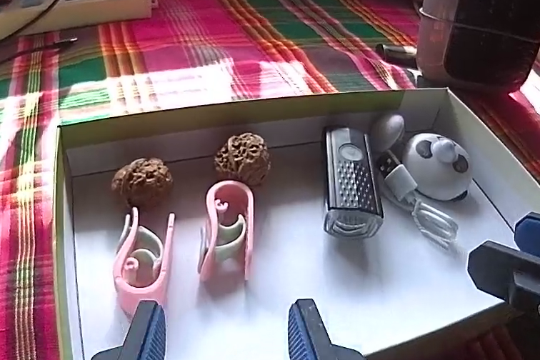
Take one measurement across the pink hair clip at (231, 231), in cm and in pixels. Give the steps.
Physical size ≈ 2.2 cm
Edges: (202, 229), (253, 233)
Apparent size = √((253 - 202)² + (233 - 229)²) = 51 px
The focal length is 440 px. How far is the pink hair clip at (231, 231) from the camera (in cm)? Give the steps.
Depth = focal length · physical size / apparent size = 440 · 2.2 / 51 = 19.0 cm
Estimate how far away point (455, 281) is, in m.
0.194
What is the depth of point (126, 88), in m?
0.291
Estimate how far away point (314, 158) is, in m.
0.248
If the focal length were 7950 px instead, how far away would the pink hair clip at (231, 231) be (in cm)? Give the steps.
Depth = focal length · physical size / apparent size = 7950 · 2.2 / 51 = 342.9 cm
